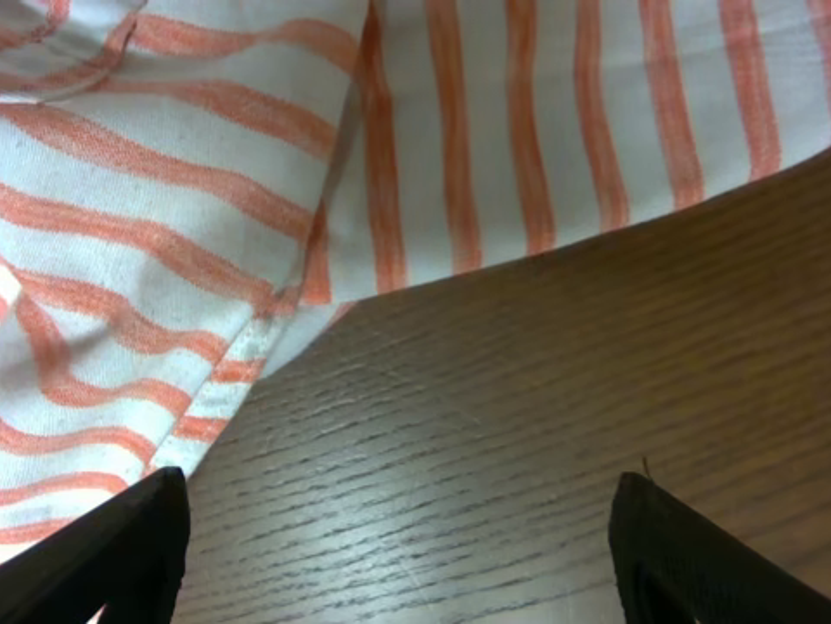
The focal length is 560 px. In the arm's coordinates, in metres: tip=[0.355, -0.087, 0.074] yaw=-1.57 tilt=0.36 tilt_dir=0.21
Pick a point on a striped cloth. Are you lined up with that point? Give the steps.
Striped cloth: pixel (160, 172)
Going straight down, the gripper lands at: (421, 398)
Offset right in the image ≈ -0.065 m
Offset up in the image ≈ 0.065 m
Image right, in the arm's axes = (cos(yaw), sin(yaw)) = (cos(-1.57), sin(-1.57)) = (0.001, -1.000)
Image up, in the arm's axes = (-sin(yaw), cos(yaw)) = (1.000, 0.001)
Move = offset right · image right + offset up · image up = -0.065 · (0.001, -1.000) + 0.065 · (1.000, 0.001) = (0.065, 0.065) m
Goal = tip + move = (0.355, -0.087) + (0.065, 0.065) = (0.420, -0.022) m
Length of the move = √(0.065² + 0.065²) = 0.092 m
Lined up (within 0.02 m)? 0.092 ≥ 0.02, so no
